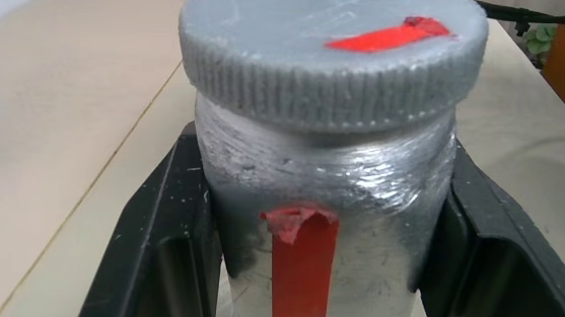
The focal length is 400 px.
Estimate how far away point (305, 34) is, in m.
0.056
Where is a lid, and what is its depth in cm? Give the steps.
Location: (334, 43)
Opposite edges: (182, 47), (483, 47)
Size in pixels = 483 - 182 = 301 px
True size ≈ 4.3 cm
Depth = focal length * true size / size in pixels = 400 * 4.3 / 301 = 5.7 cm
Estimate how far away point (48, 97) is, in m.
0.450
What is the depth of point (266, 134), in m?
0.055
